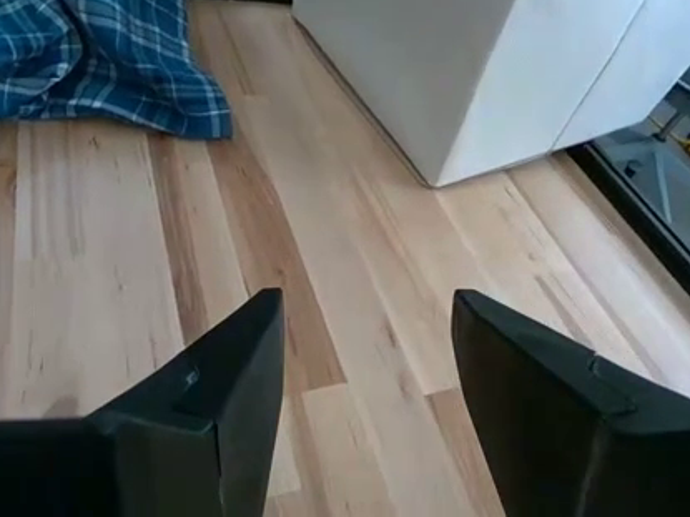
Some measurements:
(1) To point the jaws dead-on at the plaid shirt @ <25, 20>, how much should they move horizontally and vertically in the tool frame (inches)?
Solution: 9.1 inches to the left, then 2.2 inches up
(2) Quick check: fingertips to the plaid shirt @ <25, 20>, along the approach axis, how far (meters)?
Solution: about 0.314 meters
